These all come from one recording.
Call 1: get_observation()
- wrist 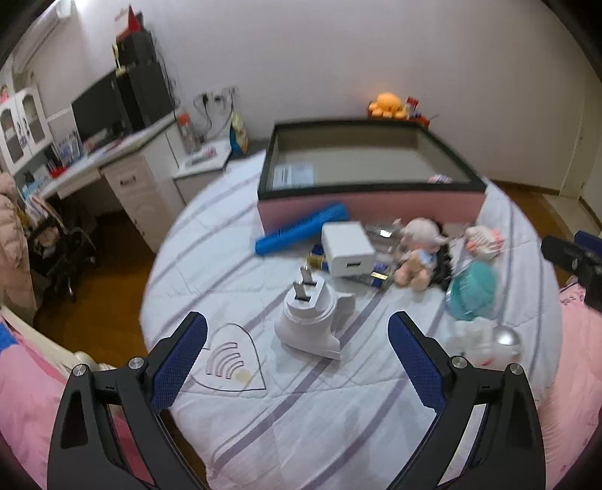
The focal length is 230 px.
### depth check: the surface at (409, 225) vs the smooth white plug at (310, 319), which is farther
Between the smooth white plug at (310, 319) and the surface at (409, 225), the one that lies farther from the camera is the surface at (409, 225).

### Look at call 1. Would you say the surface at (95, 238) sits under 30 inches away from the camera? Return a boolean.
False

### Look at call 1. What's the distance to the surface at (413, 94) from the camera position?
The surface at (413, 94) has a depth from the camera of 41.5 inches.

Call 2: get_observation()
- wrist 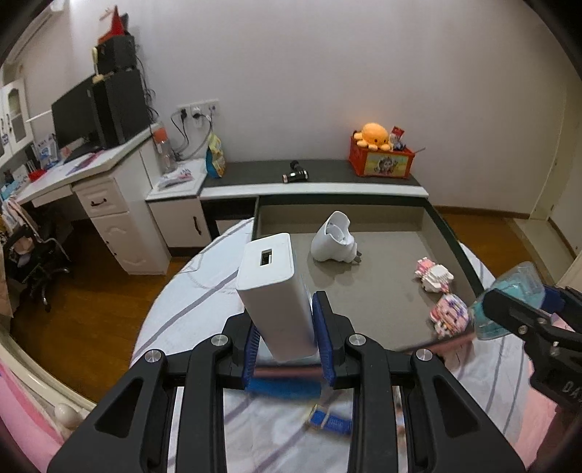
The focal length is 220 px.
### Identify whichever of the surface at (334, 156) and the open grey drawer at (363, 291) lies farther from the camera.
For the surface at (334, 156) versus the open grey drawer at (363, 291), the deeper object is the surface at (334, 156).

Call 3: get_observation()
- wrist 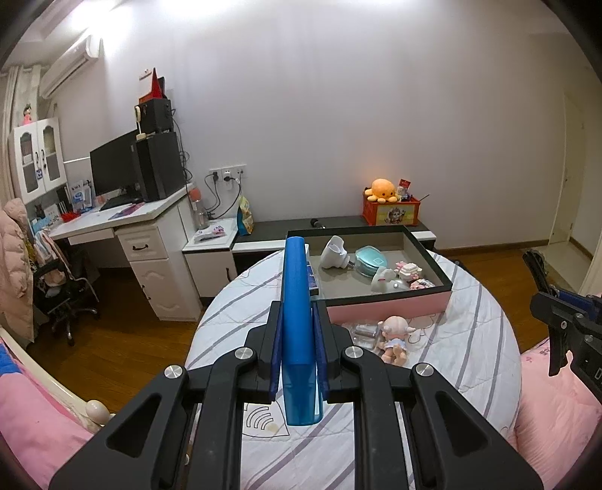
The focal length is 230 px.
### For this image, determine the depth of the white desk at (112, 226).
The picture puts the white desk at (112, 226) at a depth of 37.6 inches.

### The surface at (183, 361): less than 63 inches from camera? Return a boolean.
True

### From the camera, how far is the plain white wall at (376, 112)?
The plain white wall at (376, 112) sits 47.0 inches from the camera.

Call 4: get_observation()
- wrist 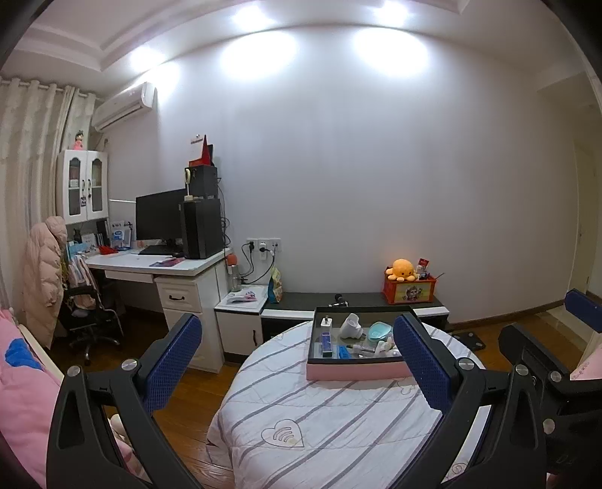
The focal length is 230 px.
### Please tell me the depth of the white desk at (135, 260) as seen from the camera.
The z-distance from the camera to the white desk at (135, 260) is 53.3 inches.

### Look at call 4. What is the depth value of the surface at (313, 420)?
Along the camera's viewing axis, the surface at (313, 420) is 12.4 inches out.

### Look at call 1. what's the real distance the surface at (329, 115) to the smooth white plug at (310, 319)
The distance from the surface at (329, 115) to the smooth white plug at (310, 319) is 53.7 inches.

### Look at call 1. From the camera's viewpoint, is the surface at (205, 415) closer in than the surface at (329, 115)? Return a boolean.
True

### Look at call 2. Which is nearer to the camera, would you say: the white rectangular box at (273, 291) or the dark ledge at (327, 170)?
Of the dark ledge at (327, 170) and the white rectangular box at (273, 291), the one nearer the lens is the white rectangular box.

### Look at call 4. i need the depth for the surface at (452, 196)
The surface at (452, 196) sits 54.3 inches from the camera.

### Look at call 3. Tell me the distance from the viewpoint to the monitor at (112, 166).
The monitor at (112, 166) lies at roughly 45.6 inches from the camera.

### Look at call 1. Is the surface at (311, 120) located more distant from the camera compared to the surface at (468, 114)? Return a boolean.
False

